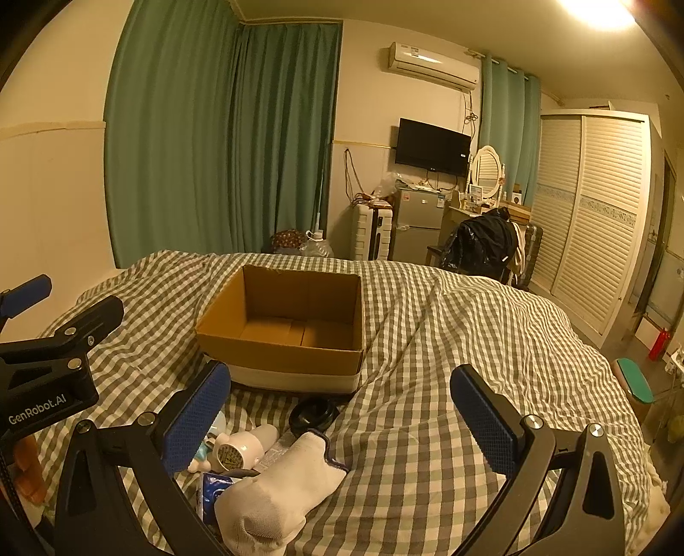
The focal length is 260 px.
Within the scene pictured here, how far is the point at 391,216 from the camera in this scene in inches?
77.47

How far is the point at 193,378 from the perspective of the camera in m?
0.352

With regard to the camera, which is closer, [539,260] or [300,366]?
[300,366]

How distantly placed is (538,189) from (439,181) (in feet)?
4.242

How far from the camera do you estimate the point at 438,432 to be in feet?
0.643

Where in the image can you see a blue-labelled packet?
(215,491)

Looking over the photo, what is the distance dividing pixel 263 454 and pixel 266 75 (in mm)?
2658

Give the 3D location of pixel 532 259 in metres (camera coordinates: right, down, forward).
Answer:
(1.980, -0.289, 2.201)

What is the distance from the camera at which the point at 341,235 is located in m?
2.432

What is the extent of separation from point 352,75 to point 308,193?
123.2cm

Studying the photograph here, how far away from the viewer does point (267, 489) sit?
13.7 cm

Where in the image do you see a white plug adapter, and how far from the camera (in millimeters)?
[239, 447], 215 millimeters

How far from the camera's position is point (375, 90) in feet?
6.156

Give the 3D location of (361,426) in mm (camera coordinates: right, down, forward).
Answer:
(21, 146, 250)

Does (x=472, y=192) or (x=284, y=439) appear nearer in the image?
(x=284, y=439)

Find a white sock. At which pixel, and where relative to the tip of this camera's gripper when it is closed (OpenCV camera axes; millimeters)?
(277, 491), offset (-45, 104, 8)

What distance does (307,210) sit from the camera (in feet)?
7.868

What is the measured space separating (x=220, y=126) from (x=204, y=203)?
2.453 ft

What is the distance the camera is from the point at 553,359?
0.404 m

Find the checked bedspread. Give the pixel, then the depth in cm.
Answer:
[449,350], 34.7 cm

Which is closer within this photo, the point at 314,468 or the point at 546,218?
the point at 314,468
